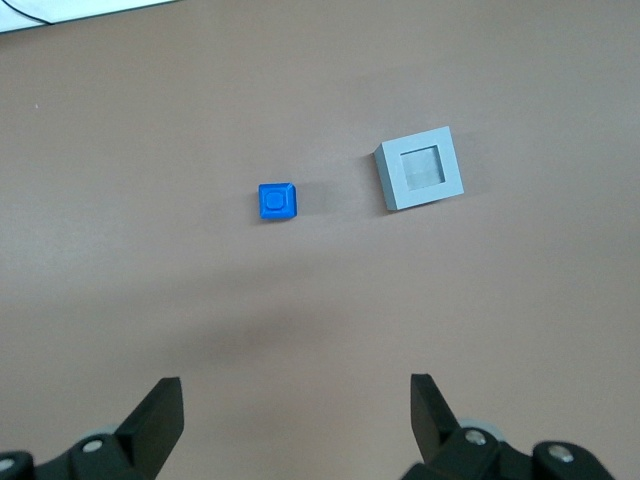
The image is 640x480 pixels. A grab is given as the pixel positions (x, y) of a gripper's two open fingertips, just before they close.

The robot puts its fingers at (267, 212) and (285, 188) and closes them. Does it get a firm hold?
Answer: No

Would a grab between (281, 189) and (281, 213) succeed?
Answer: No

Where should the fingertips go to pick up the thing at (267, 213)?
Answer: [[254, 201], [302, 201]]

